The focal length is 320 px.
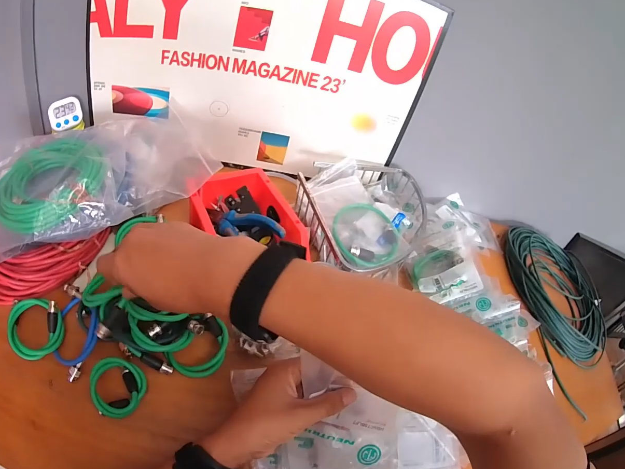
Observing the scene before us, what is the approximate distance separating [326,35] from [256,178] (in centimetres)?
25.0

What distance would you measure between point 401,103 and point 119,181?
461mm

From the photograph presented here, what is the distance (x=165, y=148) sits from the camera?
1.582 ft

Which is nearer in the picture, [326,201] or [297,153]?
[326,201]

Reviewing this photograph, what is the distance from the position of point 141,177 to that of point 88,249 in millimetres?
136

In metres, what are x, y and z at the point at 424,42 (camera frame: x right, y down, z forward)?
(0.186, -0.309, 0.430)

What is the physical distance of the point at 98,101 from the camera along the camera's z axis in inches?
17.79

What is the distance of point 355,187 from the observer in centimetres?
55.5

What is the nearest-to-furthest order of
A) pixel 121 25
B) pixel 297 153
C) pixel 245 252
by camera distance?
pixel 245 252 < pixel 121 25 < pixel 297 153

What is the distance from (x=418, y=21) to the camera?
0.40m

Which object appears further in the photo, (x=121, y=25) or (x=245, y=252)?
(x=121, y=25)

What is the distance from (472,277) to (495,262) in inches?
9.93

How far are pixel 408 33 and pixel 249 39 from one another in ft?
0.82

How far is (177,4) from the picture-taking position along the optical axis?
36.0cm

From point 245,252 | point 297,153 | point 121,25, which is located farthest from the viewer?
point 297,153

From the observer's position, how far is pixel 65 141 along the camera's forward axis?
0.34m

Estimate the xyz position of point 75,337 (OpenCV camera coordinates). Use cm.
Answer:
(-28.1, 12.6, 29.0)

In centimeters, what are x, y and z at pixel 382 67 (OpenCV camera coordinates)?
(11.6, -26.9, 46.1)

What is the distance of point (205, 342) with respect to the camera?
0.35m

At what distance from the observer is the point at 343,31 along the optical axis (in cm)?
41.7

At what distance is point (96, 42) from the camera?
37.5 centimetres

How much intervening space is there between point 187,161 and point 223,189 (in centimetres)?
9.9
